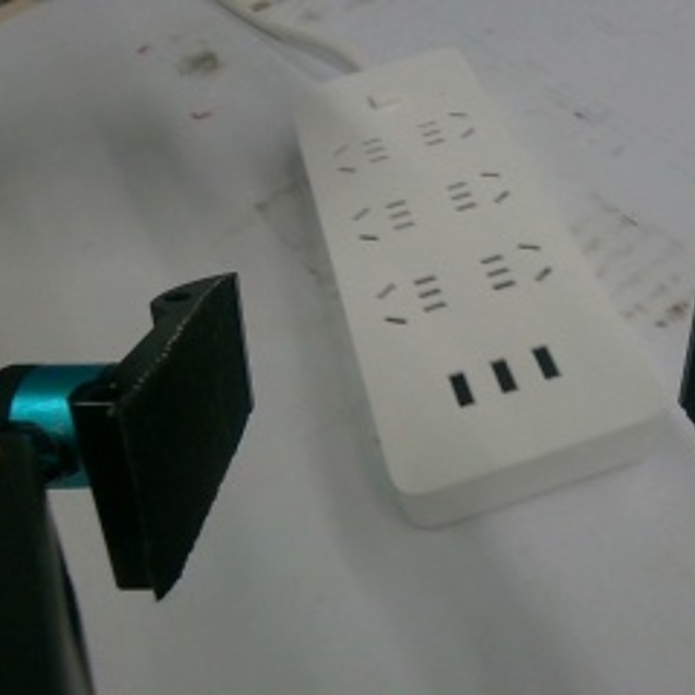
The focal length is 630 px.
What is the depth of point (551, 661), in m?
0.18
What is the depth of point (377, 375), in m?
0.21
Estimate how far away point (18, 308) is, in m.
0.29
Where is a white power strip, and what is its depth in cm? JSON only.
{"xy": [516, 403], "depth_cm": 19.3}
